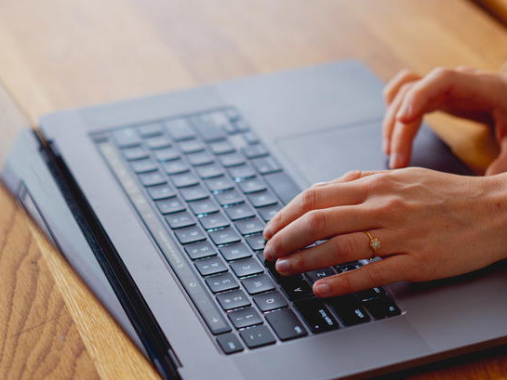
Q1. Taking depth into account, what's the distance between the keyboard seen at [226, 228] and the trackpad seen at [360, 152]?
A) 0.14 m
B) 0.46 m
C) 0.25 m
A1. A

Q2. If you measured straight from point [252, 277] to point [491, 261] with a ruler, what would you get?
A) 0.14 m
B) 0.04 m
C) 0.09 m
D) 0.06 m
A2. A

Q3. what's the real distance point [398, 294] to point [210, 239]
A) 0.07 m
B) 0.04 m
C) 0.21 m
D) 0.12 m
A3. D

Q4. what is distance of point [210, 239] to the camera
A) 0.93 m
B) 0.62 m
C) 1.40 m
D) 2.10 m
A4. A

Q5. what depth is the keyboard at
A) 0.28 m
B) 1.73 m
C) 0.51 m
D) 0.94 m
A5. D

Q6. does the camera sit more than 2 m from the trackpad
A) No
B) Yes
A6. A

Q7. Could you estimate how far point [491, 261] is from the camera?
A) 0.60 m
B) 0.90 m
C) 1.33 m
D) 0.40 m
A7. B

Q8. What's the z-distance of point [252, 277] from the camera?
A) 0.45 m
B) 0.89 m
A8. B

